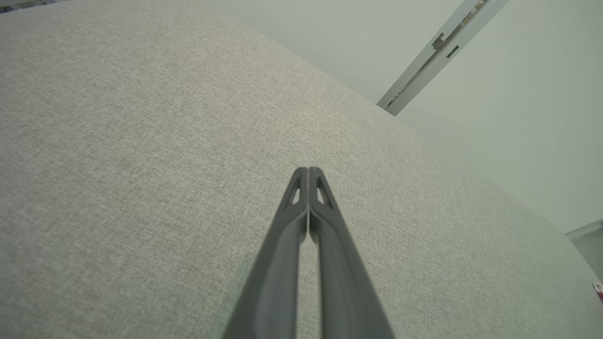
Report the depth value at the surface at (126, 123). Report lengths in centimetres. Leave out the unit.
16.4
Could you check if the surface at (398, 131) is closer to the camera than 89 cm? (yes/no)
Yes
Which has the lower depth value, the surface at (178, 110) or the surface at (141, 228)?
surface at (141, 228)
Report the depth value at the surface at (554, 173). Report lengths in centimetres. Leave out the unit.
73.6
